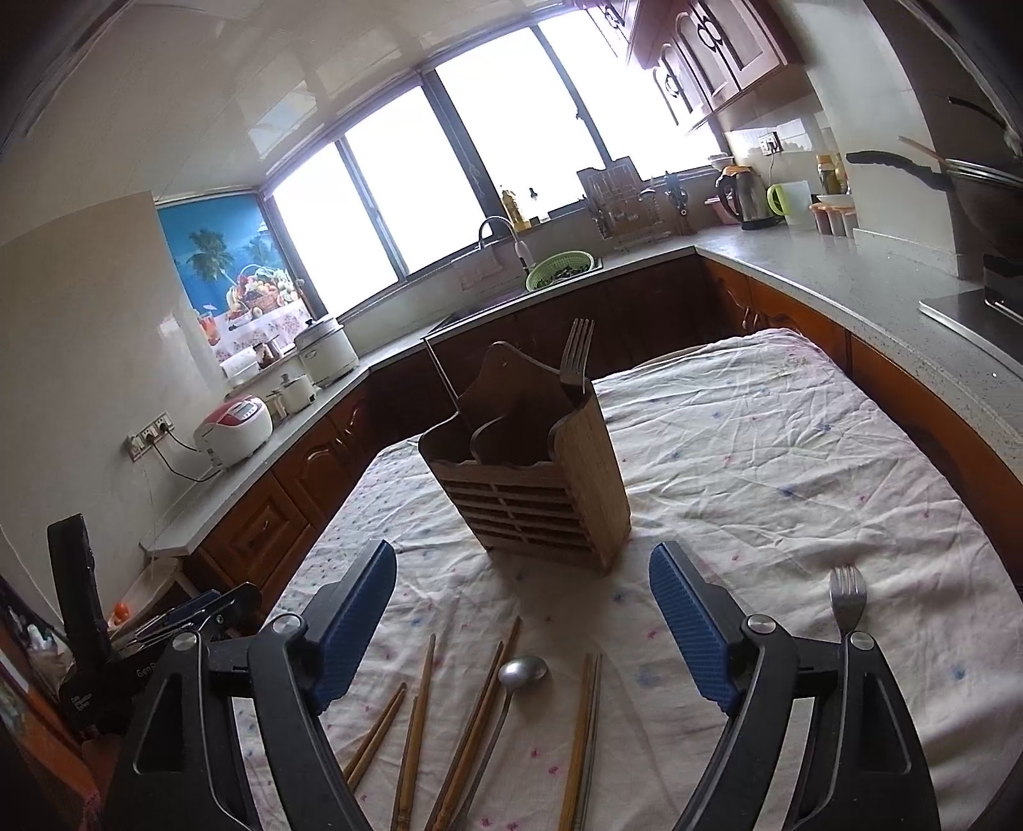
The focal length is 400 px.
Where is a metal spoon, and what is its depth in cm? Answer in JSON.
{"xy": [522, 675], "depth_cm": 24.5}
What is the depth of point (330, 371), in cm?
172.6
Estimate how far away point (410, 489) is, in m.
0.576
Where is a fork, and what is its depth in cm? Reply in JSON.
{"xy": [576, 352], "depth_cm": 28.4}
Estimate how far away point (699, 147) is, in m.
1.457
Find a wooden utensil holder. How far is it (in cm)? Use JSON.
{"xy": [531, 480], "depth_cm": 28.1}
